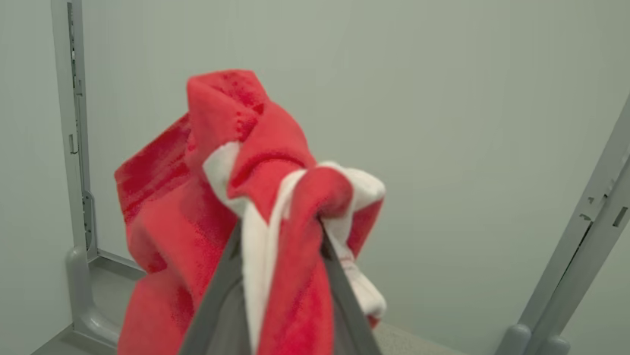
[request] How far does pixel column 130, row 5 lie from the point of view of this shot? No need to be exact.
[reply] roughly 69 cm
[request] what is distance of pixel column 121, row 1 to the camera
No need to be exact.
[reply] roughly 69 cm
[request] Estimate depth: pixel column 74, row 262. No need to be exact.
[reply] roughly 63 cm
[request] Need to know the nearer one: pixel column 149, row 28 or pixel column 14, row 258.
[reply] pixel column 14, row 258
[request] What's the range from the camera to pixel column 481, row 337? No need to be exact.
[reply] roughly 73 cm
